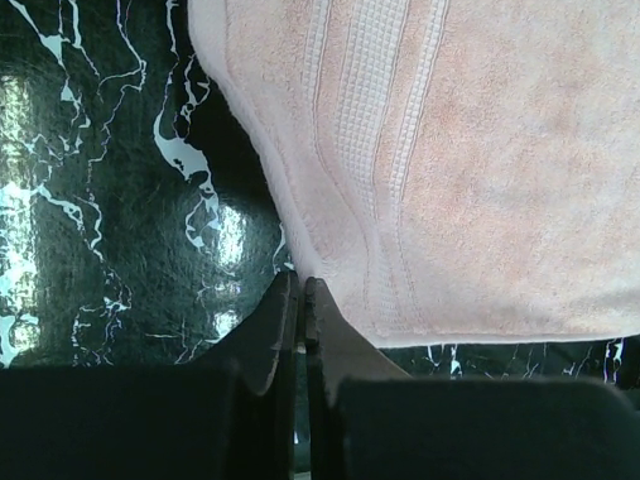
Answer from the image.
| camera-to-surface at (87, 350) distance | 9.7 inches |
| the surface at (94, 294) depth estimate | 9.4 inches |
| estimated 3D distance, the surface at (94, 294) to the surface at (275, 252) | 3.7 inches |
| the surface at (275, 252) observed depth | 10.4 inches |
| which nearer the surface at (37, 29) vs the surface at (126, 206) | The surface at (37, 29) |
| depth order the surface at (615, 310) vs the surface at (538, 82) - farther | The surface at (615, 310) |
